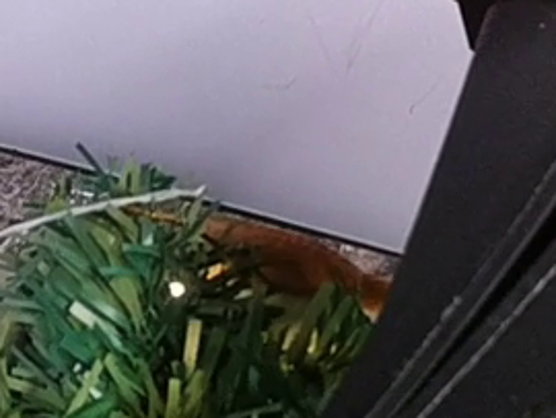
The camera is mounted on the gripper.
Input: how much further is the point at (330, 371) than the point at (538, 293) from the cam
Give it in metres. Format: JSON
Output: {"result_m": 0.066}
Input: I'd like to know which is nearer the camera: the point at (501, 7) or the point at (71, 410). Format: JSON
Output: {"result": "point at (501, 7)"}
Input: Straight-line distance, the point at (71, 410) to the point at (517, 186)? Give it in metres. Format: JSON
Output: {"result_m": 0.082}
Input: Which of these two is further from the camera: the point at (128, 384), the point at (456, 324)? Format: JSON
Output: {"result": "point at (128, 384)"}
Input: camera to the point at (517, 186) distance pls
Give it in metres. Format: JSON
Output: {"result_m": 0.078}
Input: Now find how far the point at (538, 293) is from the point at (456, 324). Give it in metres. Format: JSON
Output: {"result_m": 0.011}
